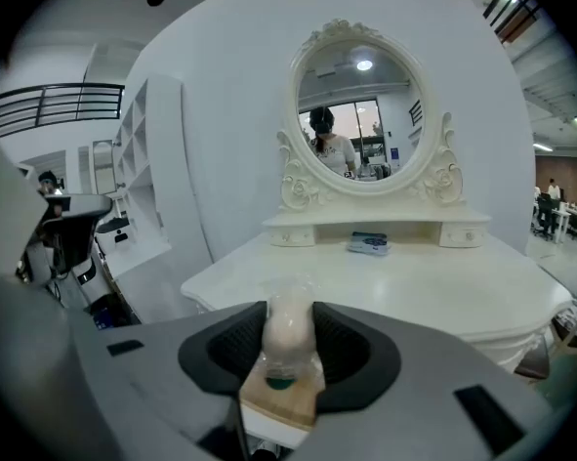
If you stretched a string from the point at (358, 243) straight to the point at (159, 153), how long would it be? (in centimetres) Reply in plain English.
Best guess: 108.8 cm.
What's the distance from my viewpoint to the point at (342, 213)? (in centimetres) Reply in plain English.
The point at (342, 213) sits about 47.0 cm away.
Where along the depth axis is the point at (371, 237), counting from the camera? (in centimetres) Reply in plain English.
About 44.4 cm from the camera.
